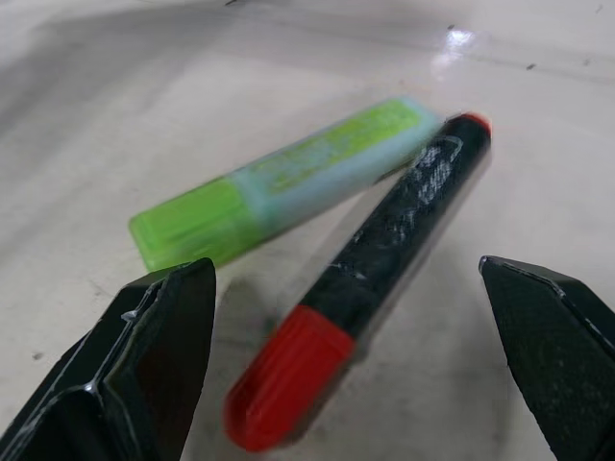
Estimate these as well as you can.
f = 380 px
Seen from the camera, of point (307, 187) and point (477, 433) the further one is point (307, 187).
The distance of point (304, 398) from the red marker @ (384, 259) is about 3.9 cm.
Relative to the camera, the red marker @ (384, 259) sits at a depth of 9.7 cm.
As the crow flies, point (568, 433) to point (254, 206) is 9.0 cm.
